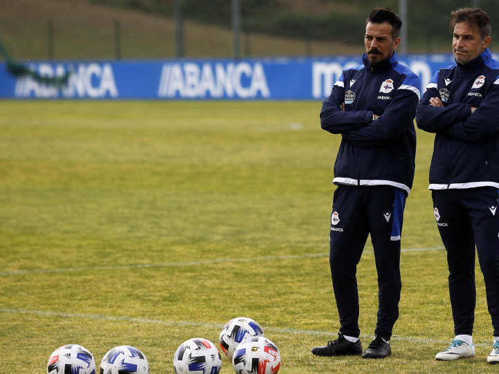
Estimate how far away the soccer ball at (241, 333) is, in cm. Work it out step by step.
Edges: (221, 350), (259, 324)
True size ~ 28.1 cm
Size in pixels = sqrt((259 - 221)**2 + (350 - 324)**2) = 46 px
Focal length ~ 1870 px
Depth = focal length * true size / size in pixels = 1870 * 28.1 / 46 = 1142.3 cm
